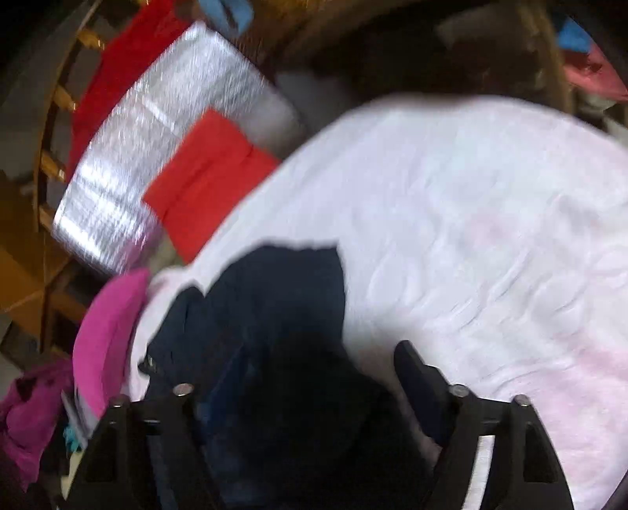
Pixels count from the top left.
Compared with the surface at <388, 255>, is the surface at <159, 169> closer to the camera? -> No
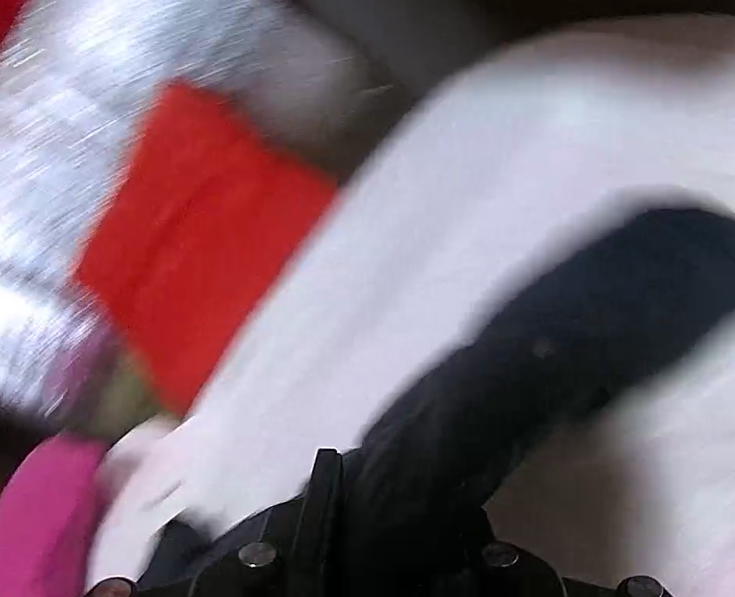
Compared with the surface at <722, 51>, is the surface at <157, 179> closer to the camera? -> No
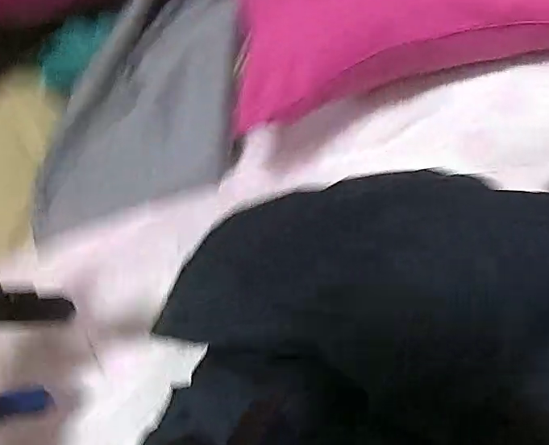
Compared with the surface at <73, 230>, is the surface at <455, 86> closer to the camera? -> Yes
